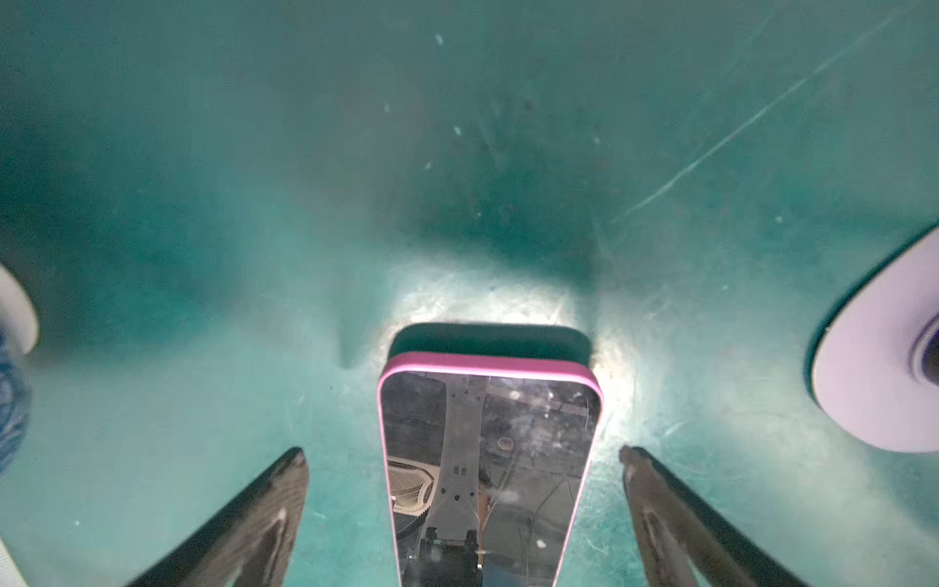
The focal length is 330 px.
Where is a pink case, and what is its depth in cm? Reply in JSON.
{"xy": [409, 361], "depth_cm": 10.1}
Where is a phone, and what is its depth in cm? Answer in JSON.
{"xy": [487, 422], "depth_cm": 10.8}
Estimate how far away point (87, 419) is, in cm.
13.1
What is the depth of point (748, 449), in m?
0.118
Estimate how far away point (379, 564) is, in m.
0.162
